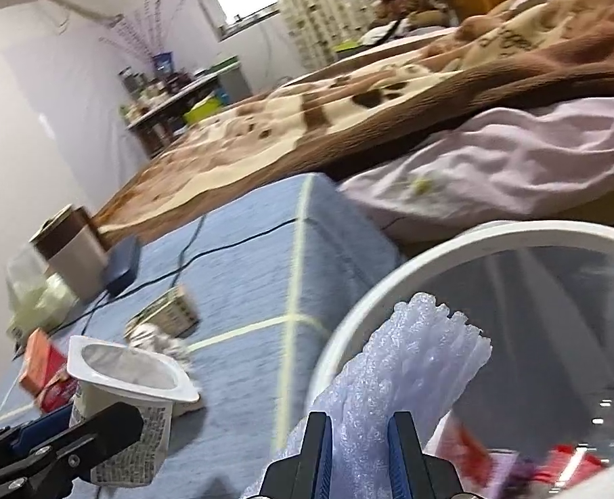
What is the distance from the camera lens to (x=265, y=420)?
0.237 meters

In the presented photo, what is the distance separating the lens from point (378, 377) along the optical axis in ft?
0.434

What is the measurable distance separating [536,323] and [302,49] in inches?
106.18

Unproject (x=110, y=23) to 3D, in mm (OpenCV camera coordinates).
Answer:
(-1452, -1704, 2482)

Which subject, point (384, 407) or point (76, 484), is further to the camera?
point (76, 484)

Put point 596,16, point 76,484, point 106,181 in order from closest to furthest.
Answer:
point 76,484
point 596,16
point 106,181

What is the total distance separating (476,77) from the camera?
0.603 m

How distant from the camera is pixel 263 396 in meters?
0.253

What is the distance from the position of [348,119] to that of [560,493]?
867mm

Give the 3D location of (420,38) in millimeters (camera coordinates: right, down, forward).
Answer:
(439, -900, 1544)

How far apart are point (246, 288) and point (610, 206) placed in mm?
567

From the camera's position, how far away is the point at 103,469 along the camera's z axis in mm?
161

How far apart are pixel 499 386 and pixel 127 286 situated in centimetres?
46.8

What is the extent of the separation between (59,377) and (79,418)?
0.197m

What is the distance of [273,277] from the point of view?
0.366 m

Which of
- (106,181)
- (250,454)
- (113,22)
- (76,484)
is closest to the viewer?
(250,454)

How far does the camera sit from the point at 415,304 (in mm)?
147

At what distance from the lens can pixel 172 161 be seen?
139.4cm

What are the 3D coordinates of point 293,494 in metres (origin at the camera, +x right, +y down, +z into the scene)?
(-0.004, 0.051, 0.076)

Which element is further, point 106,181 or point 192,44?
point 192,44

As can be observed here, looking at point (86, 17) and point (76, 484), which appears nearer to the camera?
point (76, 484)

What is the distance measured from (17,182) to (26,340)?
1426 millimetres

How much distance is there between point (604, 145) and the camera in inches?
19.29
